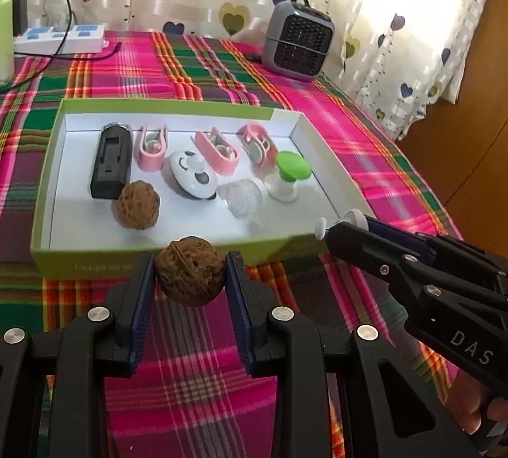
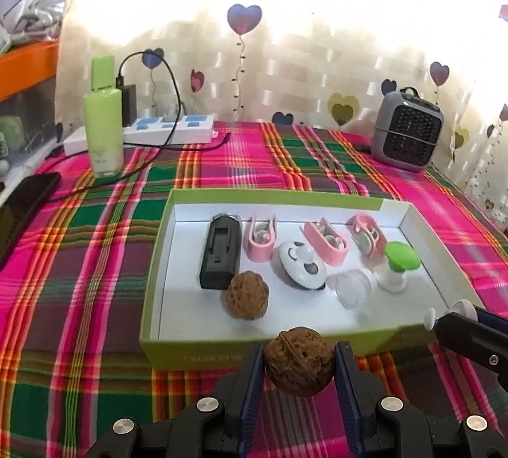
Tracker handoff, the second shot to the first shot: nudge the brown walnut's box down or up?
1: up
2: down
1

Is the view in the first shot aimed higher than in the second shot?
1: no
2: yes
1

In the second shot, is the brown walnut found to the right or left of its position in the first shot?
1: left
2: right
2

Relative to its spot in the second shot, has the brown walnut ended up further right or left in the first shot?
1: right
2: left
2

